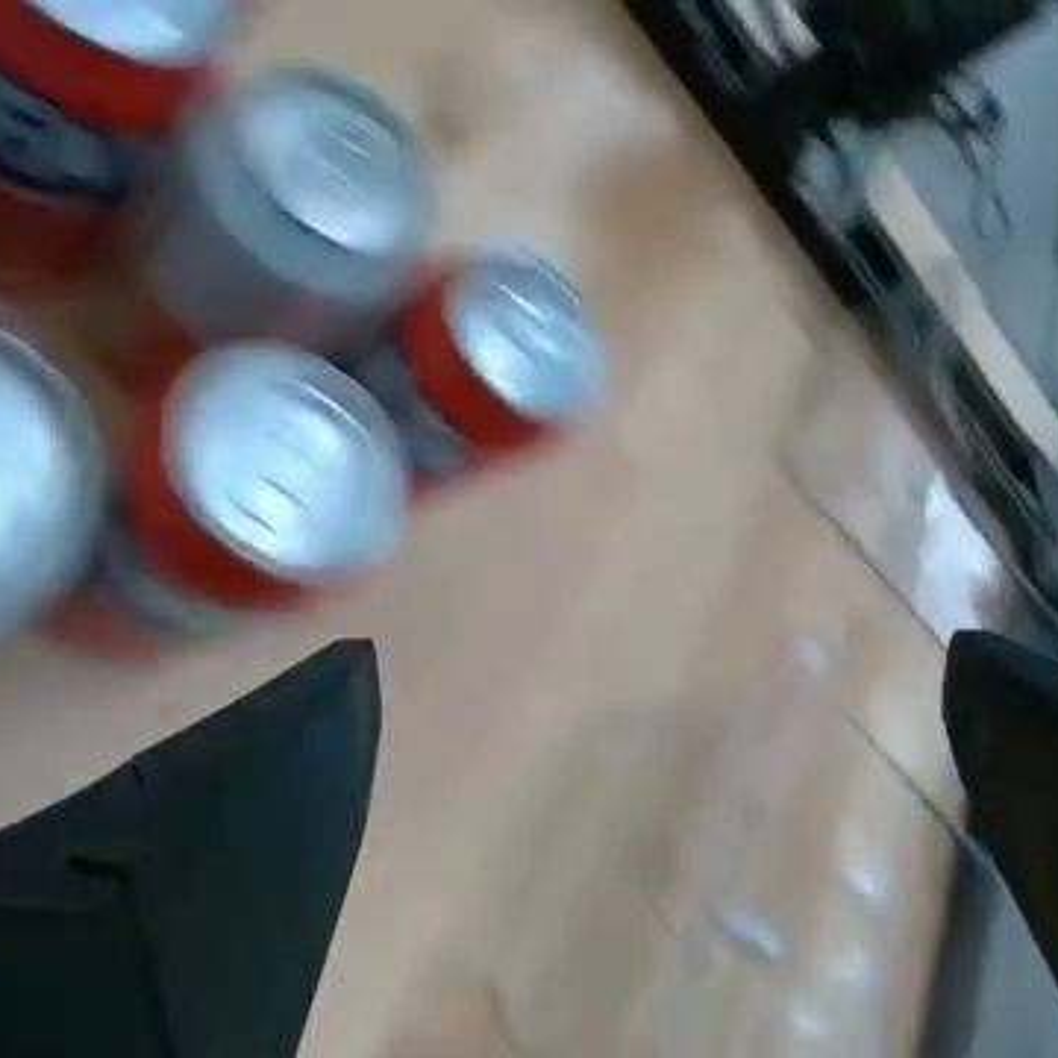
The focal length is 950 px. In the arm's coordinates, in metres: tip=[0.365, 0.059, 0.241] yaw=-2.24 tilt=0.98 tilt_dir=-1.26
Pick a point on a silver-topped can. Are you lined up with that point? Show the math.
Silver-topped can: pixel (283, 230)
Where the gripper would land, going straight down: (85, 837)
Offset right in the picture ≈ -0.014 m (measured in the arm's xy plane; from this camera angle, the point appears right of the landing spot)
Offset up in the picture ≈ 0.134 m
Picture right, in the arm's axes = (cos(yaw), sin(yaw)) = (cos(-2.24), sin(-2.24)) = (-0.620, -0.784)
Picture up, in the arm's axes = (-sin(yaw), cos(yaw)) = (0.784, -0.620)
Move = offset right × picture right + offset up × picture up = -0.014 × (-0.620, -0.784) + 0.134 × (0.784, -0.620) = (0.114, -0.072) m
New position = tip + move = (0.365, 0.059) + (0.114, -0.072) = (0.479, -0.013) m
Length of the move = √(0.114² + (-0.072)²) = 0.135 m
Lined up (within 0.02 m)? 0.135 ≥ 0.02, so no
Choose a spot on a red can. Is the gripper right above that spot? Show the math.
Red can: pixel (486, 368)
Where the gripper would land, going straight down: (85, 837)
Offset right in the picture ≈ 0.046 m
Offset up in the picture ≈ 0.118 m
Picture right, in the arm's axes = (cos(yaw), sin(yaw)) = (cos(-2.24), sin(-2.24)) = (-0.620, -0.784)
Picture up, in the arm's axes = (-sin(yaw), cos(yaw)) = (0.784, -0.620)
Move = offset right × picture right + offset up × picture up = 0.046 × (-0.620, -0.784) + 0.118 × (0.784, -0.620) = (0.064, -0.109) m
New position = tip + move = (0.365, 0.059) + (0.064, -0.109) = (0.429, -0.050) m
Length of the move = √(0.064² + (-0.109)²) = 0.126 m
Lined up (within 0.02 m)? 0.126 ≥ 0.02, so no
